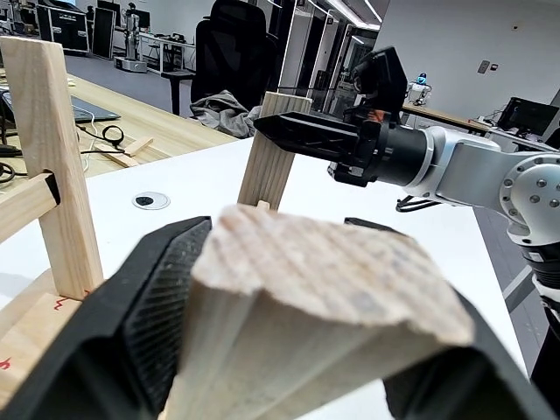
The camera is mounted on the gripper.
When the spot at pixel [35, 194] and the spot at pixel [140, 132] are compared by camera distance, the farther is the spot at pixel [140, 132].
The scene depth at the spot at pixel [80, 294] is twenty-four centimetres.
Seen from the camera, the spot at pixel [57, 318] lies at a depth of twenty-three centimetres.
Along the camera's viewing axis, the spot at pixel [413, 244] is six centimetres out.
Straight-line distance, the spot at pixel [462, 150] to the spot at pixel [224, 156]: fifty-eight centimetres.
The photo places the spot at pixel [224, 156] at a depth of seventy centimetres.
